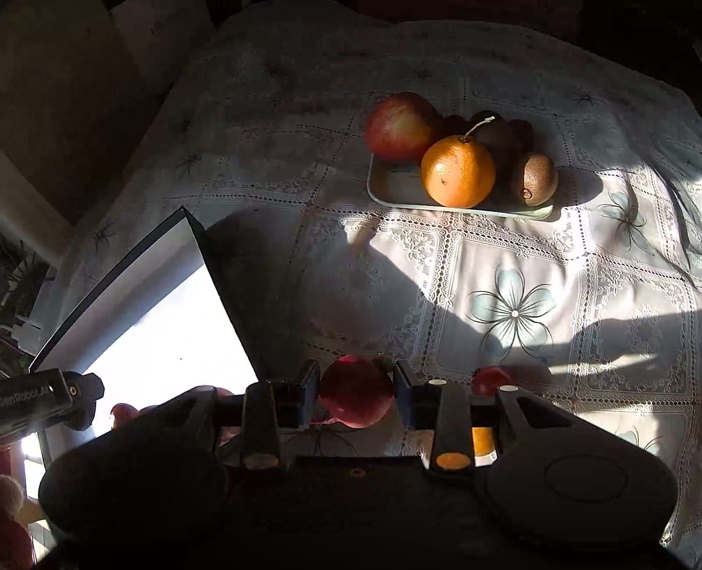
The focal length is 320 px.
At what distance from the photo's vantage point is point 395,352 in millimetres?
249

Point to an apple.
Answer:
[399, 127]

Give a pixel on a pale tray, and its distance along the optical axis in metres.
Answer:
(395, 189), 0.305 metres

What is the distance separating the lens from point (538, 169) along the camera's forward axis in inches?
9.62

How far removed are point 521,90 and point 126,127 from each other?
0.69m

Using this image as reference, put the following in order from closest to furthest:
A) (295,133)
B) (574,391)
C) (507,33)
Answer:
(574,391)
(295,133)
(507,33)

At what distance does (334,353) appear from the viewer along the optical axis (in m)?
0.25

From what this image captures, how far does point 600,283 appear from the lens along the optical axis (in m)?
0.22

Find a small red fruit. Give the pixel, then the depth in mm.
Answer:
(491, 379), 207 mm

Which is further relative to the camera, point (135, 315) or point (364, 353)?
point (135, 315)

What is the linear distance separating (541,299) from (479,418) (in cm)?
18.9

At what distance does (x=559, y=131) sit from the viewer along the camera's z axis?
0.32 m

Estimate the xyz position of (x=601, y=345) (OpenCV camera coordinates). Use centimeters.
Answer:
(19.5, 4.8, 21.1)

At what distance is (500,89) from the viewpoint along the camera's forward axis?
380 mm

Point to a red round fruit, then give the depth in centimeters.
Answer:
(356, 390), 12.4 centimeters

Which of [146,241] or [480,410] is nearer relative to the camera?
[480,410]

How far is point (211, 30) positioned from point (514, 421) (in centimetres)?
96.6

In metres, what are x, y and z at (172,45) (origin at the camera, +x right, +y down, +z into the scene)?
(-0.420, -0.540, 0.491)

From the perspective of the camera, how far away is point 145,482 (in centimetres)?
4.2

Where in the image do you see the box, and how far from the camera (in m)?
[144, 263], 0.278 m

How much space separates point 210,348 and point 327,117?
291 mm

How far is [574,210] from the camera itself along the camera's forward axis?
0.27m
